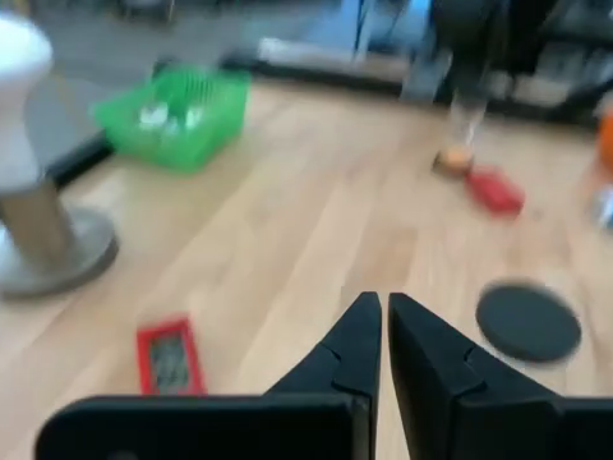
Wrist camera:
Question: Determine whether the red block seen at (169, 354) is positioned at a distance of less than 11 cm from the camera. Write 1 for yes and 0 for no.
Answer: 0

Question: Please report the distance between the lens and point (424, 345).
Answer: Around 7.4 cm.

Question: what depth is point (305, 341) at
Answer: Depth: 28.8 cm.

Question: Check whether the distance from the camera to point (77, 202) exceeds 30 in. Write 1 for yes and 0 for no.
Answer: 0

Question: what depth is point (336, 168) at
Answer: 46.5 cm, roughly.

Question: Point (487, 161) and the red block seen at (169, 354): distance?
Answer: About 40.3 cm.

